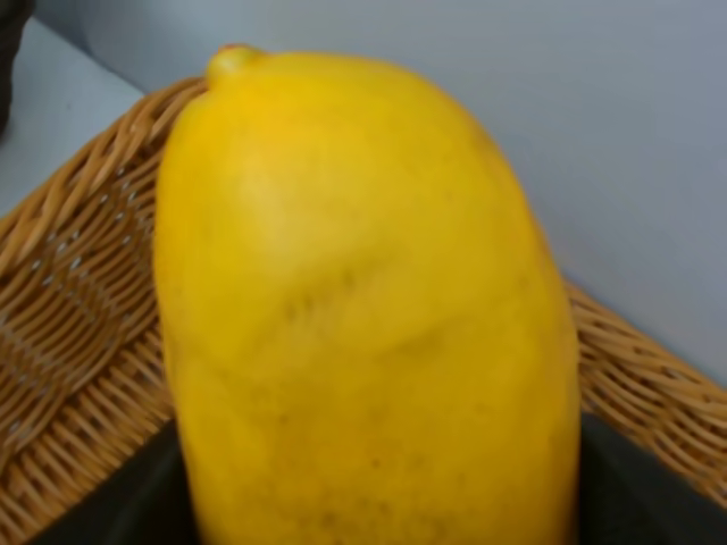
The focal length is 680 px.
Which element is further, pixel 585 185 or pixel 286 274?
pixel 585 185

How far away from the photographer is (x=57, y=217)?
189mm

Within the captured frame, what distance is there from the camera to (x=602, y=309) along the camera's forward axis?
0.205m

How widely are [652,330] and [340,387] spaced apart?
18.2 centimetres

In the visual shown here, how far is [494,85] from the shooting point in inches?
7.62

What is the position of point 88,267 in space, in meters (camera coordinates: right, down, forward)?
(-0.081, -0.003, 0.204)

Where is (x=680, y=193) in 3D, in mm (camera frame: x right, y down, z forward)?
(86, -23, 187)

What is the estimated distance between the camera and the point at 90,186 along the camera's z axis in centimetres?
19.2

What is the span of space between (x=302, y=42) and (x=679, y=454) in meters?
0.175

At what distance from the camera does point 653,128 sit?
0.176m

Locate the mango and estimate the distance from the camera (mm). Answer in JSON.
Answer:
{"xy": [364, 308], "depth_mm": 73}

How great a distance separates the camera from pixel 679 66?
0.529 ft

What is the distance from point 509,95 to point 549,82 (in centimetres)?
1.3

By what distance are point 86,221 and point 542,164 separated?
13.3 cm

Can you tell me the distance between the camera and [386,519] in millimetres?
78

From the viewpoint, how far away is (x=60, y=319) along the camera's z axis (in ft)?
0.668

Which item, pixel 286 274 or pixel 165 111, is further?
pixel 165 111
